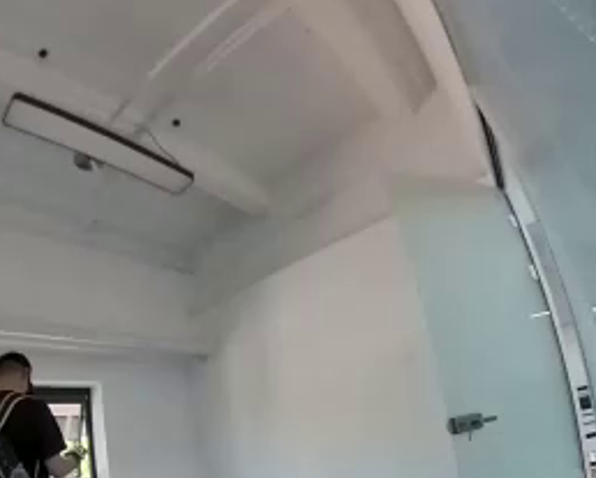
Q: Report the depth value at pixel 486,128.
A: 166 cm
Q: Report the depth value at pixel 313,356.
A: 252 cm
Q: Report the depth value at pixel 132,211.
A: 301 cm
Q: Report the depth value at pixel 363,416.
A: 213 cm
Q: Report the depth value at pixel 84,289.
A: 270 cm
